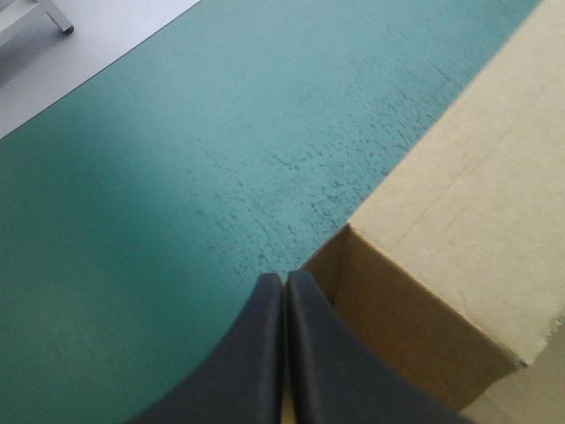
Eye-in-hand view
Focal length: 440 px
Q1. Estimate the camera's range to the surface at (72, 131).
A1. Somewhere near 52.4cm.

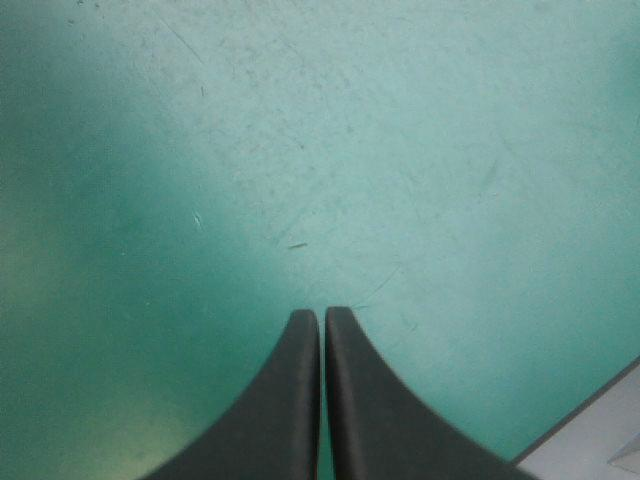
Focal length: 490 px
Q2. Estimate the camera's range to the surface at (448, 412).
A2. Somewhere near 20.9cm.

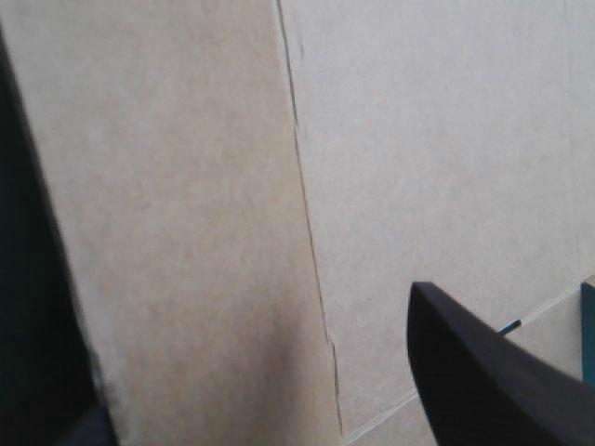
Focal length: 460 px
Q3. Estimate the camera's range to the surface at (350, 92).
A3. Somewhere near 17.3cm.

